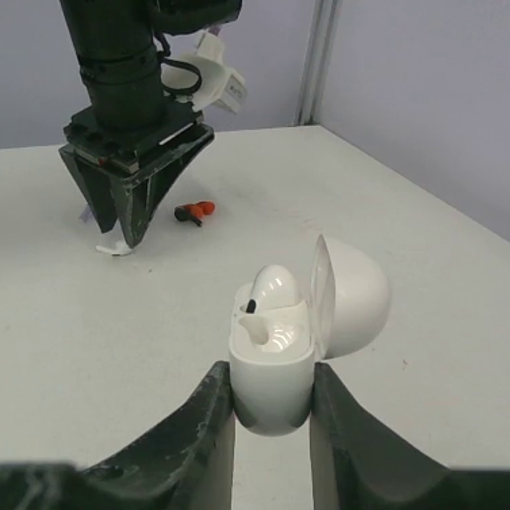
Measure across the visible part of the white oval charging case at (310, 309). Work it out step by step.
Real size ≈ 4.7 cm
Edge pixels: (234, 399), (359, 252)
Size in the image = sqrt((359 - 234)^2 + (399 - 252)^2) = 193 px
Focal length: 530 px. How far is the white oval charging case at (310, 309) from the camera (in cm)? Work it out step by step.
Distance from the camera = focal length * real size / size in the image = 530 * 4.7 / 193 = 12.9 cm
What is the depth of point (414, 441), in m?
0.369
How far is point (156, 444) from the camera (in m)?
0.089
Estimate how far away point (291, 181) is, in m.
0.674
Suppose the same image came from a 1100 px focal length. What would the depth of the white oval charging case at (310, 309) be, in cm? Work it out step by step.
Distance from the camera = focal length * real size / size in the image = 1100 * 4.7 / 193 = 26.8 cm
